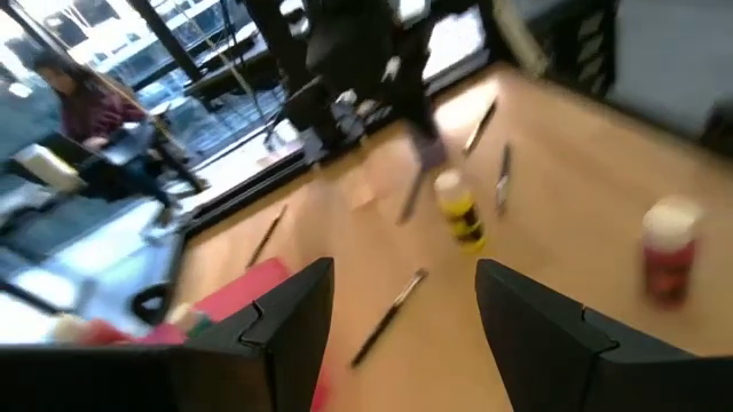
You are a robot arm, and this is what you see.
Q: Camera-to-pixel (x=396, y=180) range, in mm? No need to be exact.
A: Roughly 590 millimetres from the viewpoint.
Q: Am I right that pixel (x=20, y=81) is closer to the camera than pixel (x=591, y=61), or not? Return a boolean.
A: false
Q: Of pixel (x=381, y=164) and pixel (x=138, y=263), which lies nearer to the camera?
A: The nearer one is pixel (x=381, y=164).
Q: Which is the far one, pixel (x=368, y=359) or pixel (x=100, y=36)?
A: Looks like pixel (x=100, y=36).
